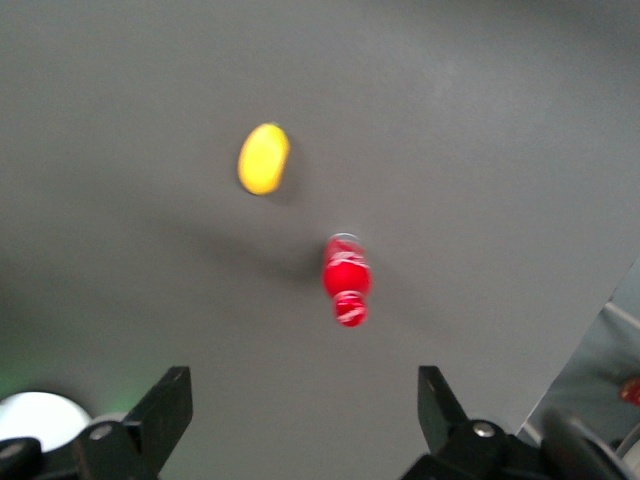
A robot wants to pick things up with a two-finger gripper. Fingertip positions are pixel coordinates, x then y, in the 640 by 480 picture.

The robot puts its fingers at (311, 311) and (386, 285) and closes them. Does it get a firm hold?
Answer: Yes

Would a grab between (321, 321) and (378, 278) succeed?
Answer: Yes

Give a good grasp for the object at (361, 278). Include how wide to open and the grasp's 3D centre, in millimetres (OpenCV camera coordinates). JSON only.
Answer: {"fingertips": [[320, 309], [374, 282]], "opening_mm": 56, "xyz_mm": [20, 51, 353]}

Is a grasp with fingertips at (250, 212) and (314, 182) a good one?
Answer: No

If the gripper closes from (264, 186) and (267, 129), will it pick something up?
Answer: No

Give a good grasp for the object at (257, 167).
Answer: [[238, 150], [292, 166]]

